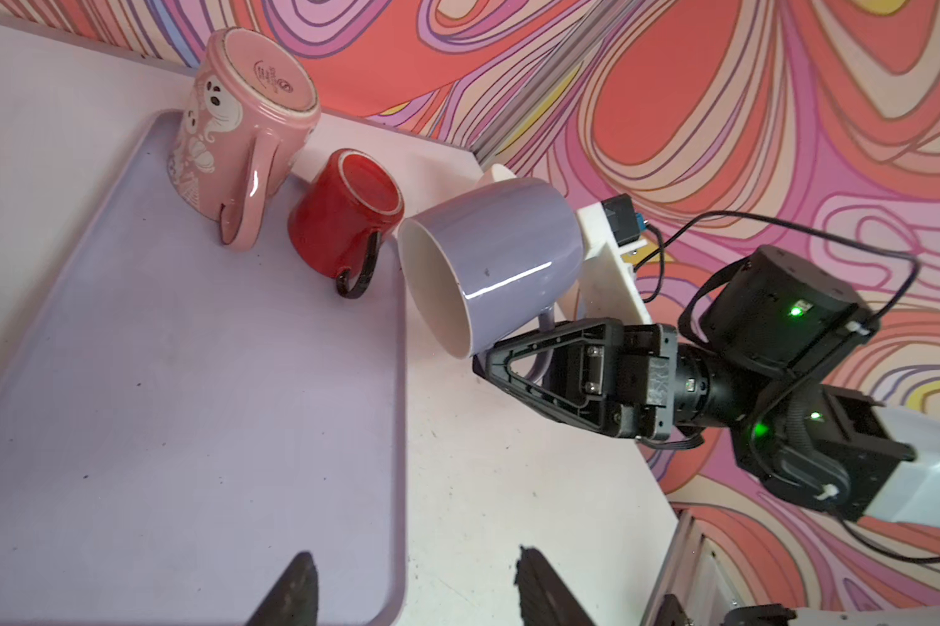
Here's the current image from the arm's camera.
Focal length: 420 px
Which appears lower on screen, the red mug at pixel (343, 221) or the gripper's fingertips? the gripper's fingertips
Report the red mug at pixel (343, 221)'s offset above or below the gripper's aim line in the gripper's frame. 0.2 inches up
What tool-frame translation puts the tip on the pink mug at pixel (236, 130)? 5.0 inches left / 3.0 inches up / 10.8 inches forward
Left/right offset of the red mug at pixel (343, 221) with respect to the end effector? 2.5 inches left
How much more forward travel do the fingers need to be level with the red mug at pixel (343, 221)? 12.6 inches
